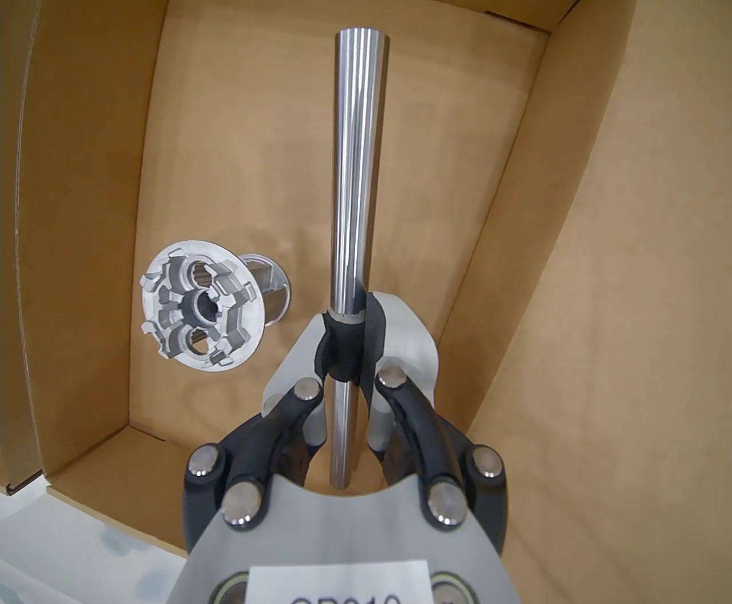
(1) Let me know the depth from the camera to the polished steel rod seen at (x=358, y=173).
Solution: Roughly 9.3 cm.
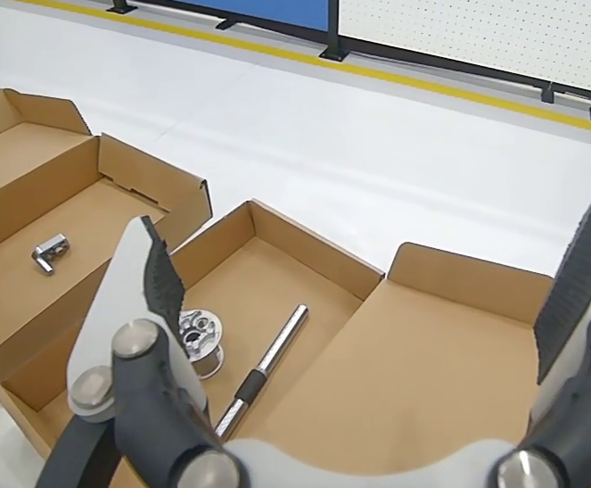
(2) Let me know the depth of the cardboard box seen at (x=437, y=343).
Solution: Roughly 41.4 cm.
